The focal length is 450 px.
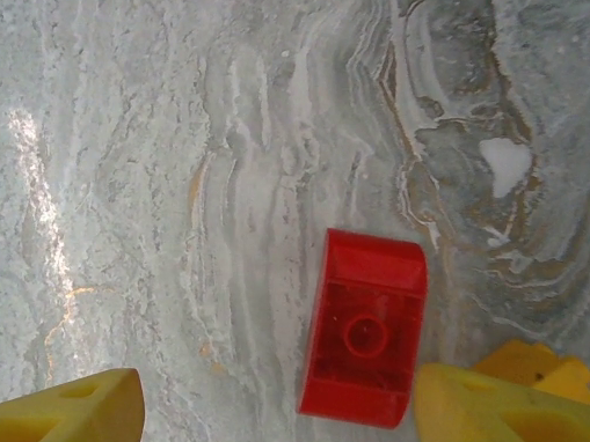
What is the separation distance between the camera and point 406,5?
0.168 metres

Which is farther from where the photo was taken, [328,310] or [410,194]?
[410,194]

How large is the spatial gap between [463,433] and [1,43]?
0.188 m

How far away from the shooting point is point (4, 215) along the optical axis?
15.6 cm

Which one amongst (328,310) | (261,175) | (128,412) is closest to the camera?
(128,412)

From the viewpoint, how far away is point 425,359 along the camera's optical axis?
0.163m

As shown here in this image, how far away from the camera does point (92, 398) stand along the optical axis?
75 millimetres

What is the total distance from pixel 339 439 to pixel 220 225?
0.086 metres

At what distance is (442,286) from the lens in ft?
0.539

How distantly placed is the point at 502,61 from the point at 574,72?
0.089 ft

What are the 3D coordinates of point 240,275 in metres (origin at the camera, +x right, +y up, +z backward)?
(-0.019, -0.020, -0.160)

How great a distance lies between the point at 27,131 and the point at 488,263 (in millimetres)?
173

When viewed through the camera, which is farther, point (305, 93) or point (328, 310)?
point (305, 93)

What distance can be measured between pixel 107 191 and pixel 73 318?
47mm

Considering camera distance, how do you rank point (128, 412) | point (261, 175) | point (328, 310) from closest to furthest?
point (128, 412) < point (328, 310) < point (261, 175)

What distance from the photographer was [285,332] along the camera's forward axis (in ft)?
0.526

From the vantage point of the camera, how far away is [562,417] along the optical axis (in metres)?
0.071

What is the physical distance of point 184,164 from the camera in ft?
0.528

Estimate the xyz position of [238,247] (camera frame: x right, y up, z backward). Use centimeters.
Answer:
(-2.0, -0.9, -16.1)

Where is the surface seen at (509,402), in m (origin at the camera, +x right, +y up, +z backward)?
(0.034, -0.029, -0.074)

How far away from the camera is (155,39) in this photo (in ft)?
0.532

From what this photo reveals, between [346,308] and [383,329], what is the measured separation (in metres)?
0.013
